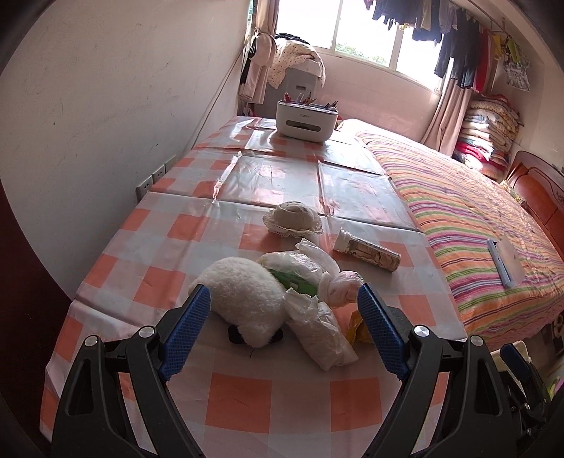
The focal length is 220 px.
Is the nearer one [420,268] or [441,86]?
[420,268]

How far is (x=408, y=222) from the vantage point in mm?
412

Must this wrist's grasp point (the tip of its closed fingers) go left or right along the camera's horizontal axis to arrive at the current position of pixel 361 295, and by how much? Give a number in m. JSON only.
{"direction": "right", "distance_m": 0.044}

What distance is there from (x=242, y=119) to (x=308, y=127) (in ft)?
1.14

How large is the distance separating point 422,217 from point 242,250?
45.7 cm

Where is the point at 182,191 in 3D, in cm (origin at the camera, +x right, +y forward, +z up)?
(-19.1, 37.7, 7.7)

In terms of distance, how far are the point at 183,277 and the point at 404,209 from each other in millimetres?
473

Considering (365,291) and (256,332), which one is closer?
(365,291)

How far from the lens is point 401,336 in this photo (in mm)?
69

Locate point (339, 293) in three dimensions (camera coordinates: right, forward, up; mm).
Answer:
(56, 204, -61)

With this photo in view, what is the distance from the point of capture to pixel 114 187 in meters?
0.45

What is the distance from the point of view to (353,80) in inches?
78.70

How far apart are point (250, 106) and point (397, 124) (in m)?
1.86

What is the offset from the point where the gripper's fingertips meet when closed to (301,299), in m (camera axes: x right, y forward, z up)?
(0.017, 0.058, -0.027)

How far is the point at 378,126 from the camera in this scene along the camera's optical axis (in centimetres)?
233.5

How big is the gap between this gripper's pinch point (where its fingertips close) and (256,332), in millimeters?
76

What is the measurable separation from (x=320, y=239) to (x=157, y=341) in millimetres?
288

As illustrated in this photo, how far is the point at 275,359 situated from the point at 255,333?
0.135 feet

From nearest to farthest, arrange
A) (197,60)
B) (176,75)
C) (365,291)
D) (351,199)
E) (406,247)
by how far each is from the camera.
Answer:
(365,291), (406,247), (351,199), (176,75), (197,60)

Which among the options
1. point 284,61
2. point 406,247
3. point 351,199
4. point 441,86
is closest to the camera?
point 406,247

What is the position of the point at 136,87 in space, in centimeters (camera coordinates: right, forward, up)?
(-40.9, 40.1, 40.4)

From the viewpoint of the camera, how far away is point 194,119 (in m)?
0.82

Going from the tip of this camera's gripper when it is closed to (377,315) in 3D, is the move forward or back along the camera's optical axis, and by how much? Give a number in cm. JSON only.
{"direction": "back", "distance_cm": 4.1}

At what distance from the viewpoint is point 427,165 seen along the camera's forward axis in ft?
2.59

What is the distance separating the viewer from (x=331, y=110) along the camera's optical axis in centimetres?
66.2

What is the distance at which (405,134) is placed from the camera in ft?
7.61

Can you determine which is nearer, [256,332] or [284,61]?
[256,332]
